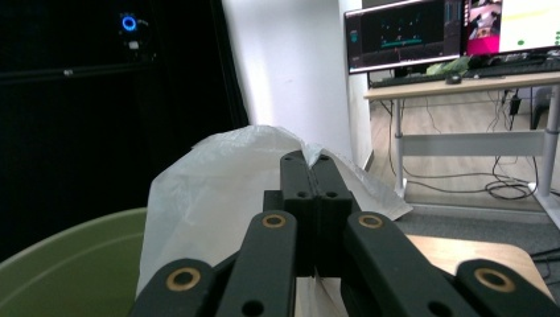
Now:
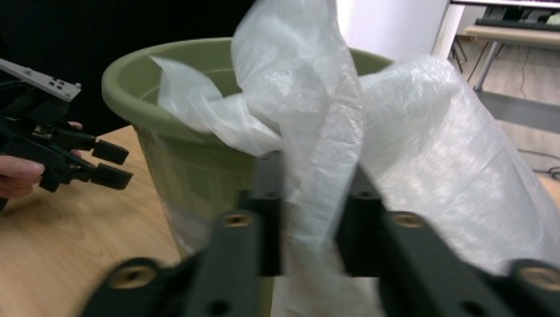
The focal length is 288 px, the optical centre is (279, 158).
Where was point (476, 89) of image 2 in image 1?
[397, 135]
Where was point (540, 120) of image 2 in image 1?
[458, 149]
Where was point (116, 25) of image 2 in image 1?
[44, 173]
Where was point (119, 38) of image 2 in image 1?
[49, 184]
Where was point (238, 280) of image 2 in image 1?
on the gripper
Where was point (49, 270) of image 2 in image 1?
out of view
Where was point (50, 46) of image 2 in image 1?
out of view
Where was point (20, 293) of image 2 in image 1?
out of view
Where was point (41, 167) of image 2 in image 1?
out of view
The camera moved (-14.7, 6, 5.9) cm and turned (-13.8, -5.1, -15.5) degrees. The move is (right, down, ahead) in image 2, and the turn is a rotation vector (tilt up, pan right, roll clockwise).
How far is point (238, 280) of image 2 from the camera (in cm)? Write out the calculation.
In image 1: it moves with the camera, so can't triangulate
Estimated depth ≈ 5.1 cm
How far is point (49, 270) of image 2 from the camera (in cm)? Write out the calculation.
In image 1: out of view, so can't triangulate
Estimated depth ≈ 27.8 cm
